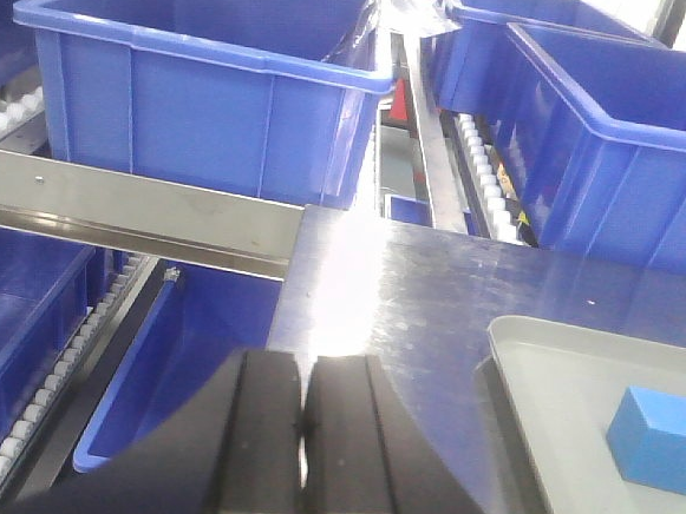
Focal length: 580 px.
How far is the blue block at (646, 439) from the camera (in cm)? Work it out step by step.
Real size ≈ 4.7 cm
Edges: (646, 389), (646, 485)
Apparent size = 485 − 389 = 96 px
Distance from the camera = focal length × real size / apparent size = 580 × 4.7 / 96 = 28.4 cm
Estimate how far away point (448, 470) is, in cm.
8.3
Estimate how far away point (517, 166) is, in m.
0.747
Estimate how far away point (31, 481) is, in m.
0.953
